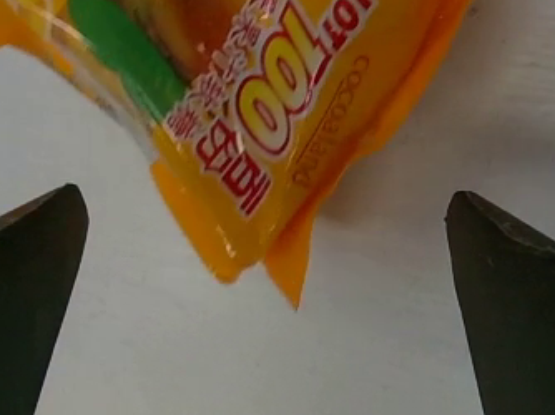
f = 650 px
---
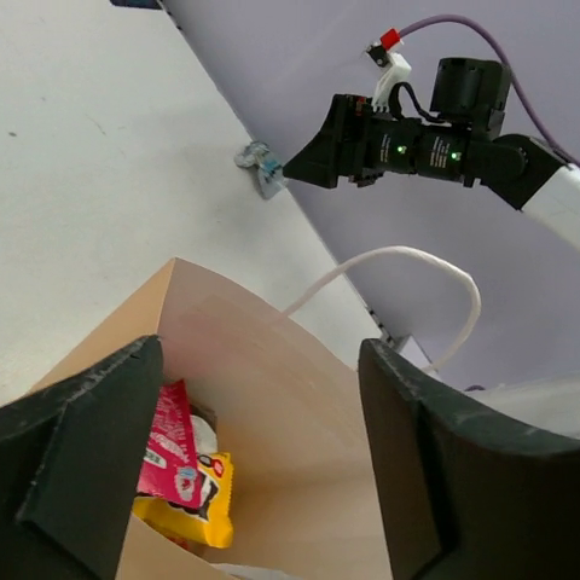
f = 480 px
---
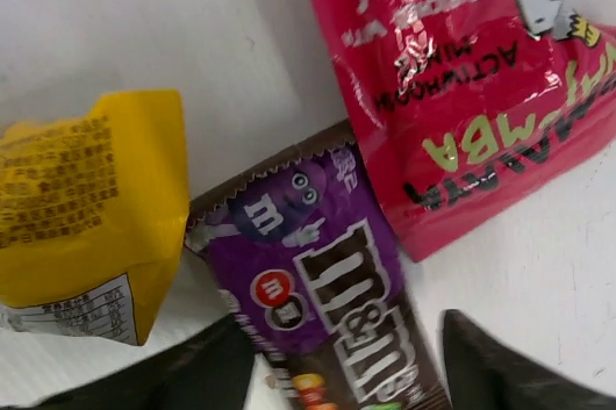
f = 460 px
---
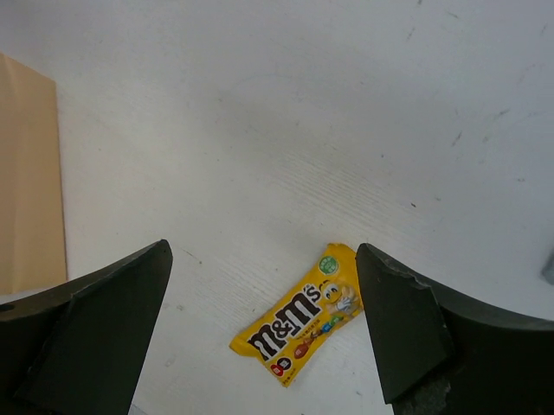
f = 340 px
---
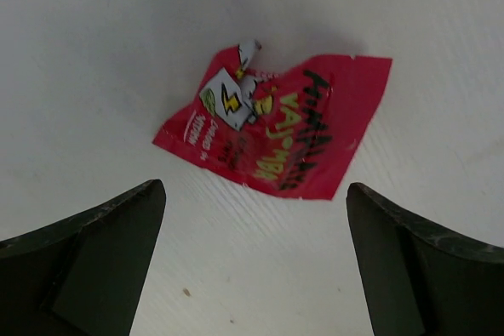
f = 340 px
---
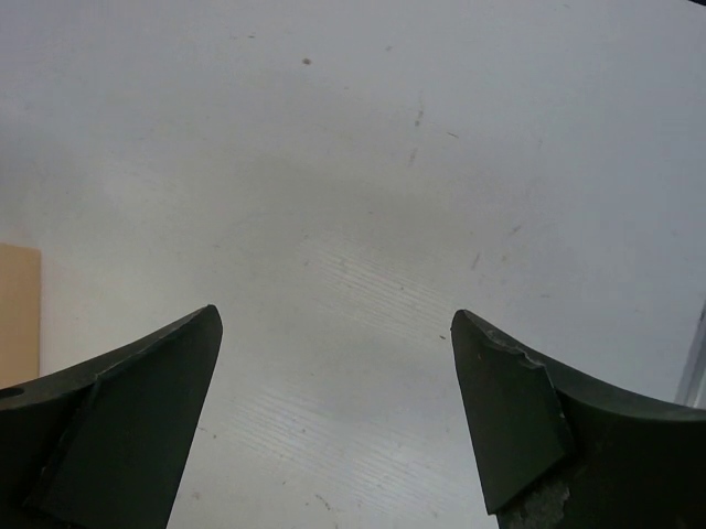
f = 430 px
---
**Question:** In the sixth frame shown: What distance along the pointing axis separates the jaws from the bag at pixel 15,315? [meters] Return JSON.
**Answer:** {"result_m": 0.101}

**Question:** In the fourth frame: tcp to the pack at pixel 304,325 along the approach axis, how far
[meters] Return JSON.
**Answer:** {"result_m": 0.025}

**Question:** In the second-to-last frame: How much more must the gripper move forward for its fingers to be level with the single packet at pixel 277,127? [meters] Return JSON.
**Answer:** {"result_m": 0.017}

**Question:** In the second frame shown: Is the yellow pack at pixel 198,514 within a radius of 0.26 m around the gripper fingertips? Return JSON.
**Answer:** {"result": true}

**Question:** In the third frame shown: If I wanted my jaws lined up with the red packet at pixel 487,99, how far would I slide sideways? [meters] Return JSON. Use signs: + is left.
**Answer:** {"left_m": -0.034}

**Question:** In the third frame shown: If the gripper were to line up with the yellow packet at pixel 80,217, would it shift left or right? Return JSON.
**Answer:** {"result": "left"}

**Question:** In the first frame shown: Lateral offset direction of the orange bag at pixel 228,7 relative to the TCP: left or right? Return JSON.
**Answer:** {"result": "left"}

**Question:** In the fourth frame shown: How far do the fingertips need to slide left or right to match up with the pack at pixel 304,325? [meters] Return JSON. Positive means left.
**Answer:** {"left_m": -0.029}

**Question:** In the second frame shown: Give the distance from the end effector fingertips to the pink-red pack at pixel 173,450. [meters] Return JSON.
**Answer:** {"result_m": 0.151}

